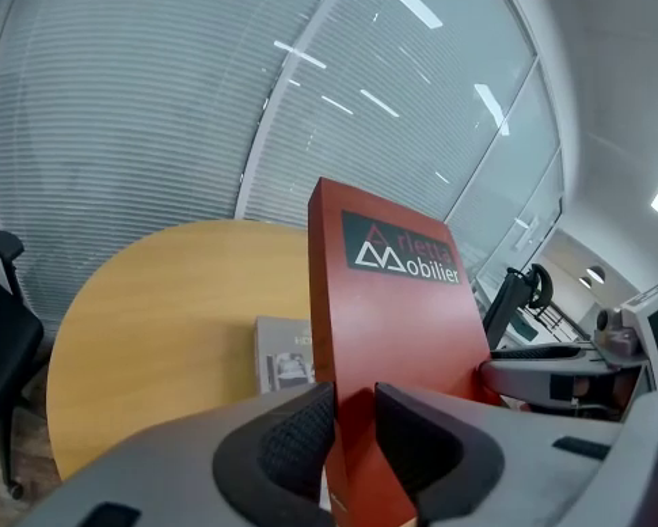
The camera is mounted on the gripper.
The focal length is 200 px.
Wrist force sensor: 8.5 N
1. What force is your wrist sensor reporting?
8.5 N
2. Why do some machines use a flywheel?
A flywheel stores rotational energy and helps keep the machine's speed steady.
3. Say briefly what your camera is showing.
A gripper is holding a reddish, box-like object with printed lettering near a round wooden table in an office-like room.
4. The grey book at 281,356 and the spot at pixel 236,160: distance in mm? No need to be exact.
628 millimetres
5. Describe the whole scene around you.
A gripper with black pads holds a reddish item in front of a rounded, light wood table, with a grey book-like item lying on the table. Behind it are tall glass panels with closed horizontal blinds that reflect the ceiling lights. Part of a black chair shows on the left, and more equipment and a white ceiling are visible on the right.
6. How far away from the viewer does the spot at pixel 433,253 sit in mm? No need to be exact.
178 millimetres
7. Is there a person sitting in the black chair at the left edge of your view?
No, it's empty.
